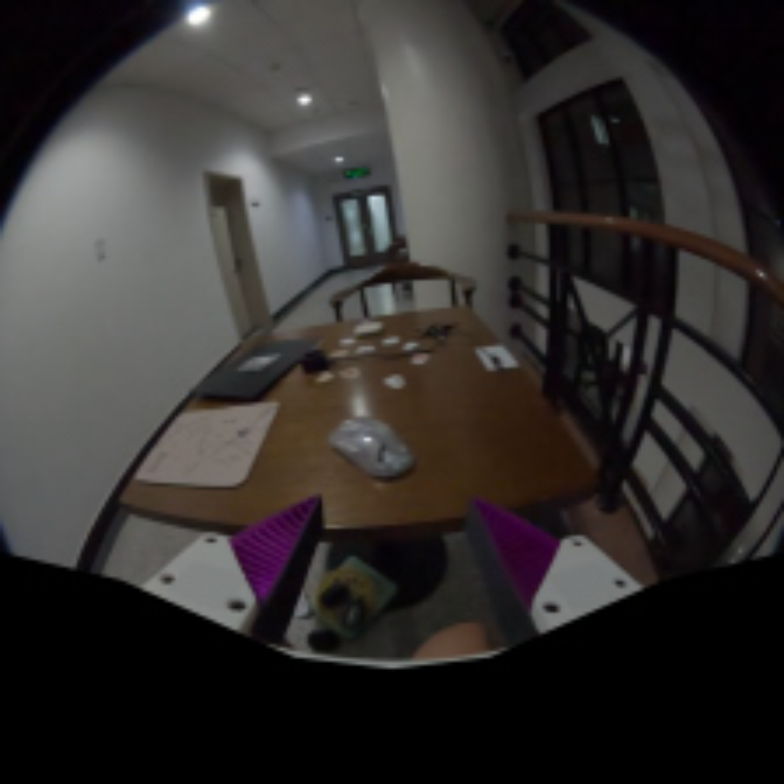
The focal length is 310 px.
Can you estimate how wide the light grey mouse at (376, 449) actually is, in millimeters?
56 millimeters
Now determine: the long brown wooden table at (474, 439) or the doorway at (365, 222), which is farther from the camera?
the doorway
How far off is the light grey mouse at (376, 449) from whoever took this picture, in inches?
14.1 inches
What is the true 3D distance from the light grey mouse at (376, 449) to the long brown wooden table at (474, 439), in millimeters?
129 millimeters
